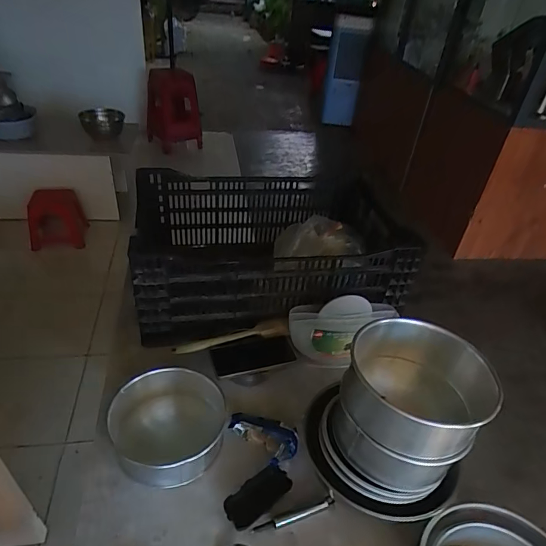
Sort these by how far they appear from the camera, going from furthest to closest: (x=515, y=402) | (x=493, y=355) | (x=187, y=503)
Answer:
(x=493, y=355) > (x=515, y=402) > (x=187, y=503)

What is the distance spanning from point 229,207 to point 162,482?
0.72m

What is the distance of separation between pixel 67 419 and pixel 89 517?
3.227 feet

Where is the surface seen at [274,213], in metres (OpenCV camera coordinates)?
(0.004, -0.165, 1.177)

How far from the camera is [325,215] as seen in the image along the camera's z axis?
3.782ft

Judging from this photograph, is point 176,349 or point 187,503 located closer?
point 187,503

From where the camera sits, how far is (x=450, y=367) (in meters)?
0.56

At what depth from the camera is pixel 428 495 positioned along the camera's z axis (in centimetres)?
57.3

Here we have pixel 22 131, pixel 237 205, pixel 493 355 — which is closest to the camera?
pixel 237 205

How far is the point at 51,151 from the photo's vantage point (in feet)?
8.07

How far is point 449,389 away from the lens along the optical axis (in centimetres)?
57.8

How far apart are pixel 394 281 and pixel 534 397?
1324mm

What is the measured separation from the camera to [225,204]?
1144 millimetres

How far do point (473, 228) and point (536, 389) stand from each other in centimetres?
110.6

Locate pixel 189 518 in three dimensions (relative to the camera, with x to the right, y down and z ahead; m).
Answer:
(-0.126, 0.369, 0.604)

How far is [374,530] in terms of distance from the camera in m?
0.60

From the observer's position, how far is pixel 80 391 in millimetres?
1518

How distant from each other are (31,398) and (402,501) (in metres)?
1.41

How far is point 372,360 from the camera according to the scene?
0.65 m

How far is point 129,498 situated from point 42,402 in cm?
106.6

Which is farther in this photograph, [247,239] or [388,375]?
[247,239]

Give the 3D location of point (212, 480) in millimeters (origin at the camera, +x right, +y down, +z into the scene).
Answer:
(-98, 333, 648)

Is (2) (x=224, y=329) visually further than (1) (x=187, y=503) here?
Yes
